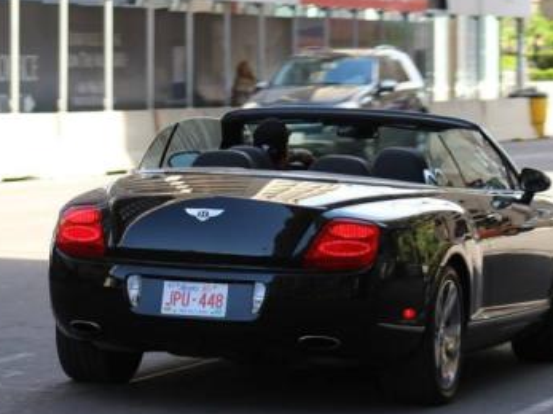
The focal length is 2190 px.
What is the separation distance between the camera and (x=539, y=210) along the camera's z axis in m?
11.3

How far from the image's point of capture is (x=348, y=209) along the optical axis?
9.37m

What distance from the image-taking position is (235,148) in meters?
10.4

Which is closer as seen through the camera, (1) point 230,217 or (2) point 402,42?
(1) point 230,217

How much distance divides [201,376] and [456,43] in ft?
147

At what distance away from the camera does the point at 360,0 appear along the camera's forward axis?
46.5 meters

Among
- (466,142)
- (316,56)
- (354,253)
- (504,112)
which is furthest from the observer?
(504,112)

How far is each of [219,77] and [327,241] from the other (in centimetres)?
3287

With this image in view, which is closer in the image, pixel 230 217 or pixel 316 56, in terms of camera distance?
pixel 230 217

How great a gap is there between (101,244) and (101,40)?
28.1 metres

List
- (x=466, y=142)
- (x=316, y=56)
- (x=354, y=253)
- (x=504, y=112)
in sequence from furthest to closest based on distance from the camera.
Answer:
(x=504, y=112), (x=316, y=56), (x=466, y=142), (x=354, y=253)

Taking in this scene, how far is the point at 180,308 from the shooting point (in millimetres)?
9303

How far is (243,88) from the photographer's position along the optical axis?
40.2 metres

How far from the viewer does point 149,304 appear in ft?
30.7

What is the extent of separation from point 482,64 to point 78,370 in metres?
48.5

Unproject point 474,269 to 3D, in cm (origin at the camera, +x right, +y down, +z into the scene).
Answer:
(91, 29, 1006)

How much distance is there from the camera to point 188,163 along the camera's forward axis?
1072 cm

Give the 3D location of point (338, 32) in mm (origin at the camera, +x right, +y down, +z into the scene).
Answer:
(1342, -3767, 47301)

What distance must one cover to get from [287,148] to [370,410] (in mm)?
1740

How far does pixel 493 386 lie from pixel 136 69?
28.4 meters

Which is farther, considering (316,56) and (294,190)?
(316,56)

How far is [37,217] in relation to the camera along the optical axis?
22.3 m

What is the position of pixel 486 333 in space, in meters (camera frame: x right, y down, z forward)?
(0.99, 0.60, 10.34)
